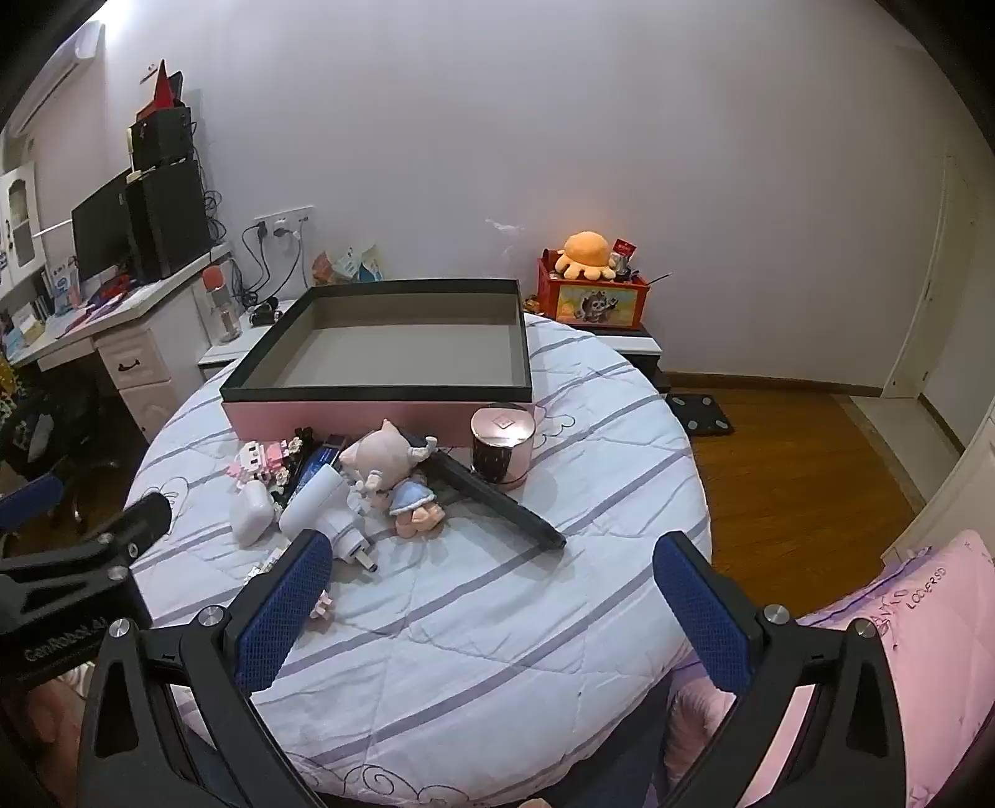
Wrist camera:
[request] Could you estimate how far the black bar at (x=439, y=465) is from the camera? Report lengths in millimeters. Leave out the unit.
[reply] 262
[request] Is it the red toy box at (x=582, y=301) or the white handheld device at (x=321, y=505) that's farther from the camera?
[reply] red toy box
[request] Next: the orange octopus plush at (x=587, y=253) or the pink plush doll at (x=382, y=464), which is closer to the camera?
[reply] pink plush doll
